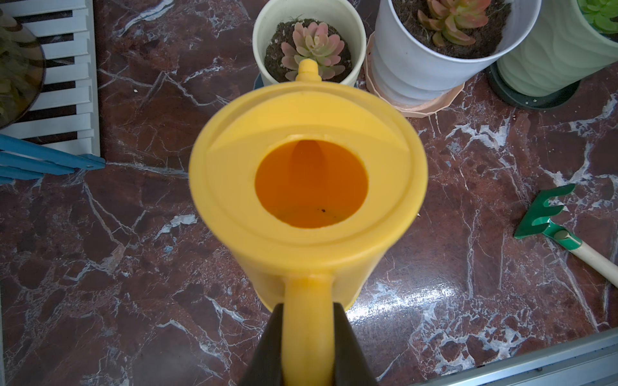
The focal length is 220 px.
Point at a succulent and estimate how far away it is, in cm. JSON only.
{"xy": [320, 47], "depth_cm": 20.5}
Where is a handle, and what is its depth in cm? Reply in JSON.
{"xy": [307, 335], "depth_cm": 5.9}
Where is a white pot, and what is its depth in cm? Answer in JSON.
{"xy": [335, 12], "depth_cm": 21.1}
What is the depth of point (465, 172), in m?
0.29
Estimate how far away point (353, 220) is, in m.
0.07
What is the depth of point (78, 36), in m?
0.28
